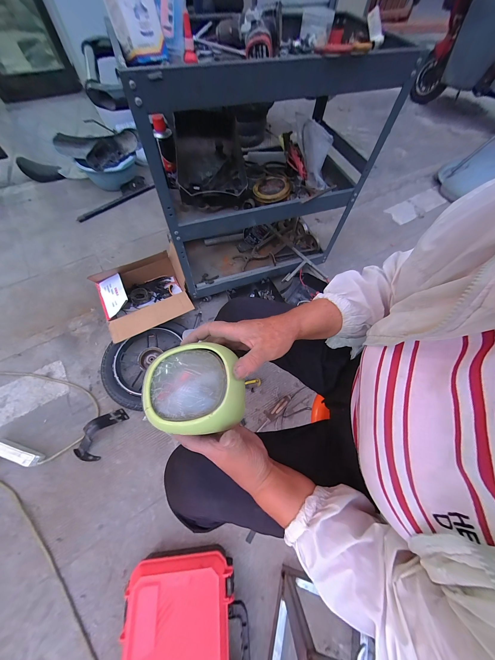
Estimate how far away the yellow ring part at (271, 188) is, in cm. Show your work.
Edge pixels: (252, 190), (290, 190)
Actual span ≈ 12.9 cm
Span in pixels = 290 - 252 = 38 px
Focal length ≈ 220 px
Distance = focal length * actual span / span in pixels = 220 * 12.9 / 38 = 74.7 cm
